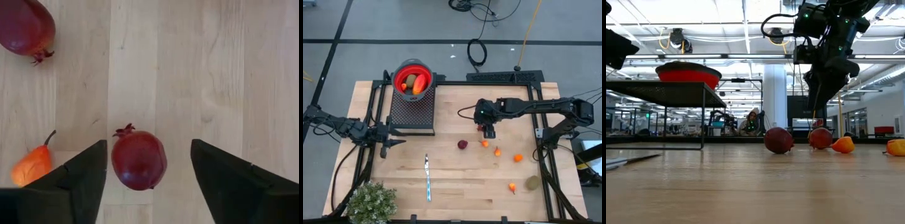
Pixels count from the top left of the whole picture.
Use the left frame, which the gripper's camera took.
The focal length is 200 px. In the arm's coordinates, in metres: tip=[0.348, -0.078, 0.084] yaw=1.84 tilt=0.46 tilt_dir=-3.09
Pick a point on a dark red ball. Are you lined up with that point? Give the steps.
Dark red ball: at (139, 159)
Where the gripper would land: (134, 141)
Offset right in the image ≈ 0.003 m
Offset up in the image ≈ -0.013 m
Image right, in the arm's axes = (cos(yaw), sin(yaw)) = (cos(1.84), sin(1.84)) = (-0.266, 0.964)
Image up, in the arm's axes = (-sin(yaw), cos(yaw)) = (-0.964, -0.266)
Move = offset right · image right + offset up · image up = 0.003 · (-0.266, 0.964) + (-0.013) · (-0.964, -0.266) = (0.012, 0.006) m
Goal = tip + move = (0.348, -0.078) + (0.012, 0.006) = (0.360, -0.072) m
Length of the move = √(0.012² + 0.006²) = 0.013 m
Lined up (within 0.02 m)? 0.013 < 0.02, so yes
